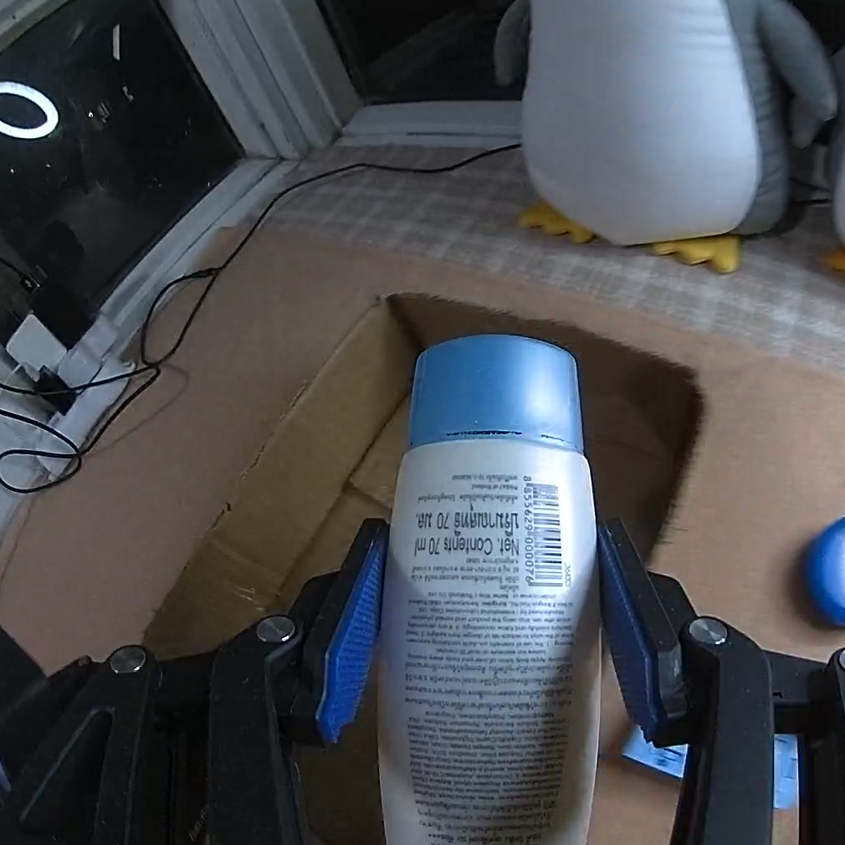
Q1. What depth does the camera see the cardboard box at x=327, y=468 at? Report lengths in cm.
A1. around 25.5 centimetres

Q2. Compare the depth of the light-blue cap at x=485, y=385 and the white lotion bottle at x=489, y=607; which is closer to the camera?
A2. the white lotion bottle

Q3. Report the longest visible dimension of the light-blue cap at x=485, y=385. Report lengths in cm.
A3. around 3.9 centimetres

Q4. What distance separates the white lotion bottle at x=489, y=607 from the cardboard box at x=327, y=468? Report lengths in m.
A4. around 0.183 metres

